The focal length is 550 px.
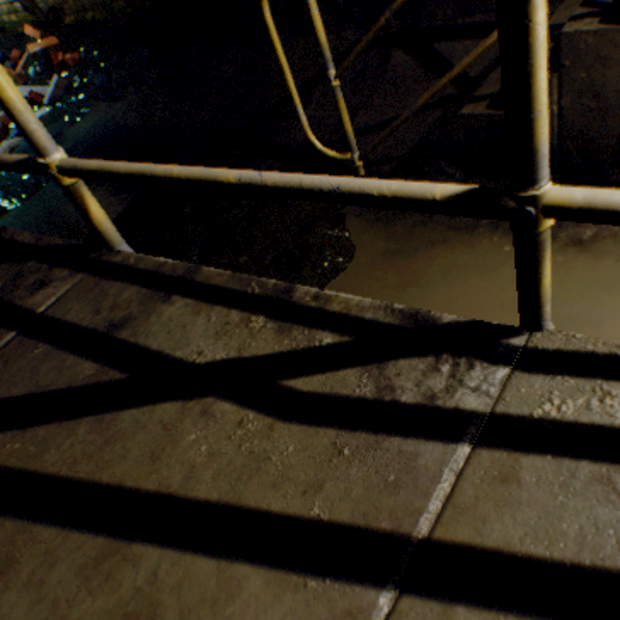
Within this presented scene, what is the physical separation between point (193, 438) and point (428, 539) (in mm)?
500

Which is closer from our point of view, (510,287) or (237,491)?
(237,491)

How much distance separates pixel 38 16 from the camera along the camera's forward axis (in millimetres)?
6625

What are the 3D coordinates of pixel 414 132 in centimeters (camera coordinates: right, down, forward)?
(67, -107, 348)

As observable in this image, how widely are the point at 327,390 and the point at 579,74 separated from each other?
2.06 metres

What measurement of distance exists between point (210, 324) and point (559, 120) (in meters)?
2.03

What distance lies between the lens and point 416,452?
33.4 inches

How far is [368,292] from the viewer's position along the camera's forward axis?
2.78m

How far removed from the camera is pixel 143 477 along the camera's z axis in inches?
39.7

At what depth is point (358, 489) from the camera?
83cm

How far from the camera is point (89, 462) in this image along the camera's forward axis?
1.09 meters

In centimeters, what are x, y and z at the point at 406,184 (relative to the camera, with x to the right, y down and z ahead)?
(16, -20, 91)

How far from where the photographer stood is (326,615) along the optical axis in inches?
27.7

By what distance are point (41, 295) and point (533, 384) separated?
1376 millimetres

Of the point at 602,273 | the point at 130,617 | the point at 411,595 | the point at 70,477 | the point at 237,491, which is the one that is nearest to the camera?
the point at 411,595

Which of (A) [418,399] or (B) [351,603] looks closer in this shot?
(B) [351,603]

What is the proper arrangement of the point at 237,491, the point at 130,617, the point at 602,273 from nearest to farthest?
the point at 130,617
the point at 237,491
the point at 602,273

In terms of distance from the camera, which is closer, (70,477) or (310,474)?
(310,474)

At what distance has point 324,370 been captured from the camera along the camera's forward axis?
1056 mm

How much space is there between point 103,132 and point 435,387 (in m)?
5.26

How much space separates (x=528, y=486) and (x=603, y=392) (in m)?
0.21

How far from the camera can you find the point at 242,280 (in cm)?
138

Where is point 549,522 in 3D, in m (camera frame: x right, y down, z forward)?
(0.33, 0.29, 0.69)
